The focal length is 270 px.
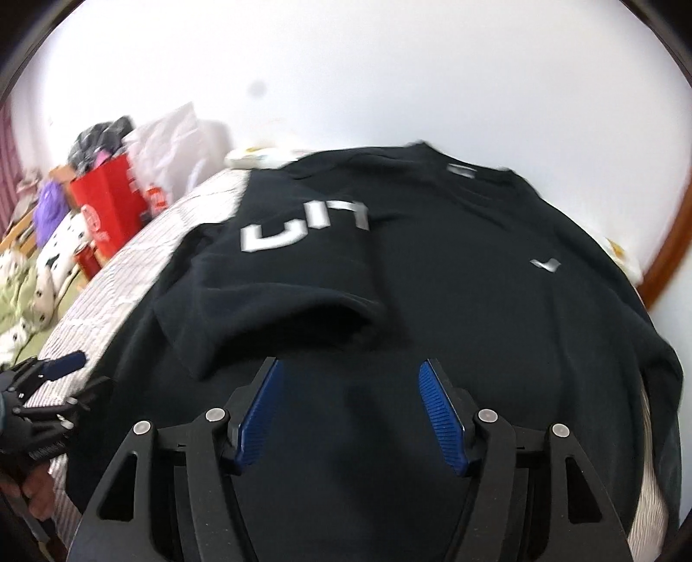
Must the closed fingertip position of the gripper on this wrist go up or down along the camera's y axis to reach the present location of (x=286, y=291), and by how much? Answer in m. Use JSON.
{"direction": "up", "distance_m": 0.039}

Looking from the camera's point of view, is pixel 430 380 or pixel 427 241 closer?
pixel 430 380

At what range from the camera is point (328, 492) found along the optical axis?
128 millimetres

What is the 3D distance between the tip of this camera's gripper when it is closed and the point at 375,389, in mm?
57

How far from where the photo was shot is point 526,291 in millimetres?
253

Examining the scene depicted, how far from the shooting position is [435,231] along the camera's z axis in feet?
1.02

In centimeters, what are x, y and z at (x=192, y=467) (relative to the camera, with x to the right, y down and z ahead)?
(-4.0, 4.3, 4.8)

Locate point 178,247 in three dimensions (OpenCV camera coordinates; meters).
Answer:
(-0.194, -0.054, 0.254)

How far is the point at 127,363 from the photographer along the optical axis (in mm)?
161

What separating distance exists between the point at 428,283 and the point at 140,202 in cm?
67.5

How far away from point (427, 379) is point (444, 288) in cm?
16.0

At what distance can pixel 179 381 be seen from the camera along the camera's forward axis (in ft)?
0.56

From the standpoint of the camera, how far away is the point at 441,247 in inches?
11.49

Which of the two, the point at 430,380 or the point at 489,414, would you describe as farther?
the point at 430,380

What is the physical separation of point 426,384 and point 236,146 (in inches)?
22.84

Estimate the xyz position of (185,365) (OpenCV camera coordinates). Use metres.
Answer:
(-0.130, 0.056, 0.178)

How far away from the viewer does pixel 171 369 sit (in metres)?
0.17

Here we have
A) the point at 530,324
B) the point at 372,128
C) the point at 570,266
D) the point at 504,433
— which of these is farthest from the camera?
the point at 372,128

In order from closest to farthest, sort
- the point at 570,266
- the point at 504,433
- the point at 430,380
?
the point at 504,433 < the point at 430,380 < the point at 570,266

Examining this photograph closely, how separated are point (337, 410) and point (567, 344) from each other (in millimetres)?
231

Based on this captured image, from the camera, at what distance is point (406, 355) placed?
0.20 metres

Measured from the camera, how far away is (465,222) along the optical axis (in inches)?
12.91

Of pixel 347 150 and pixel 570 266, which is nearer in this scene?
pixel 570 266

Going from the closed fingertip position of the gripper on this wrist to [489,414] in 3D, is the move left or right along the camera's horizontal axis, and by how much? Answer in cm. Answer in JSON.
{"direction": "right", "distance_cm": 4.3}

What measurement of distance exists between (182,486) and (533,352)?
0.29 meters

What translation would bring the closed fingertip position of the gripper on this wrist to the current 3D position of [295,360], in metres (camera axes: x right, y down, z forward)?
(-0.041, 0.011, 0.059)

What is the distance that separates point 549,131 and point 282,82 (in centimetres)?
45.5
